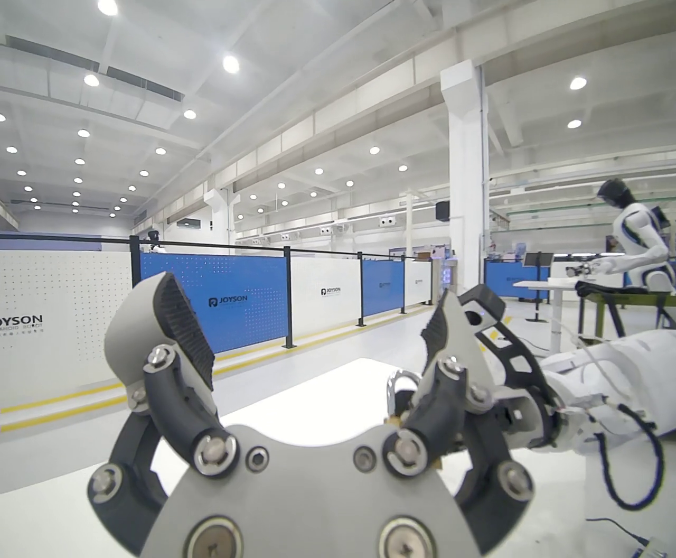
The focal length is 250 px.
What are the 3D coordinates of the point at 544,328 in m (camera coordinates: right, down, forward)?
(3.262, 0.673, 3.505)

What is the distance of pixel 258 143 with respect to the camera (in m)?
5.889

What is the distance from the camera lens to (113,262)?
5.838 feet

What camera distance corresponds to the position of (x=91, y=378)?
1.730 metres

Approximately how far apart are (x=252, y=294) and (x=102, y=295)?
1212mm

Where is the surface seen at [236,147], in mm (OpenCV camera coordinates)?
(-2067, -3343, 6165)

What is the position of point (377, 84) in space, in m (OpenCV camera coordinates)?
(0.978, -3.315, 4.097)

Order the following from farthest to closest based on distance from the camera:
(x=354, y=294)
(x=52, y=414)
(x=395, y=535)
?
(x=354, y=294)
(x=52, y=414)
(x=395, y=535)

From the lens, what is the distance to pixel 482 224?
3.586 metres

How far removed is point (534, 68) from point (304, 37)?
3.527 metres

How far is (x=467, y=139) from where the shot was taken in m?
3.547

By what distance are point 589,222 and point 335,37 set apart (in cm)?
733.5

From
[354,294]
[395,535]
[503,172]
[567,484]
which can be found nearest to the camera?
[395,535]

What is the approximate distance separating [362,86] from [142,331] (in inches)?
216.71

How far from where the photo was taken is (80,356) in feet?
5.517

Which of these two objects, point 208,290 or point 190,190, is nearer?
point 208,290

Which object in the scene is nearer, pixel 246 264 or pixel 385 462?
pixel 385 462

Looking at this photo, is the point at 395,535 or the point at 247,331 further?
the point at 247,331

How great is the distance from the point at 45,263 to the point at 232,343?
1.531 metres

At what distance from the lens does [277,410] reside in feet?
1.792

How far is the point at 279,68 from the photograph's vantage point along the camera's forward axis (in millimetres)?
4476

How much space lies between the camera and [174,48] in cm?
367.4

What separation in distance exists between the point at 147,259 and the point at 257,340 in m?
1.281
